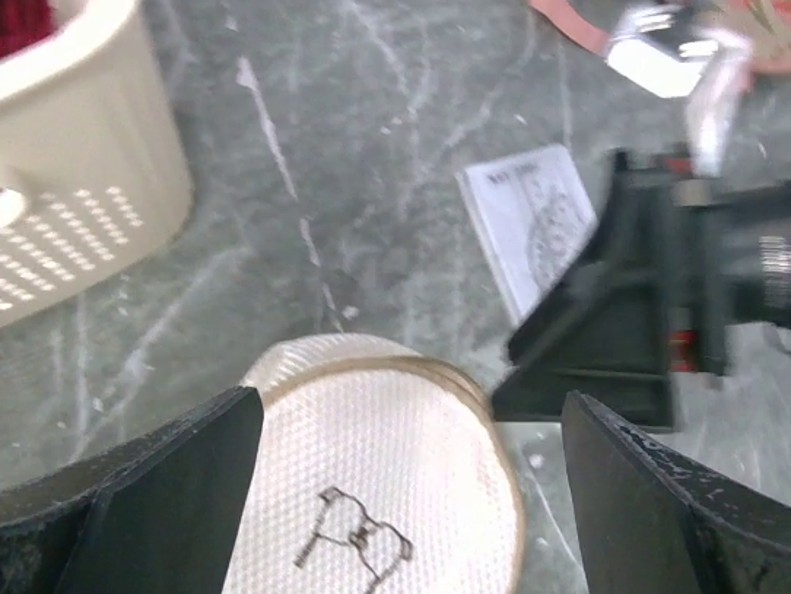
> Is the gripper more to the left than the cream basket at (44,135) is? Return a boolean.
false
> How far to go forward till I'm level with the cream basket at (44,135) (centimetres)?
~9.3cm
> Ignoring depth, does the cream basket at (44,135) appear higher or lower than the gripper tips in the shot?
higher
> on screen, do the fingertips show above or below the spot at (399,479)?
above
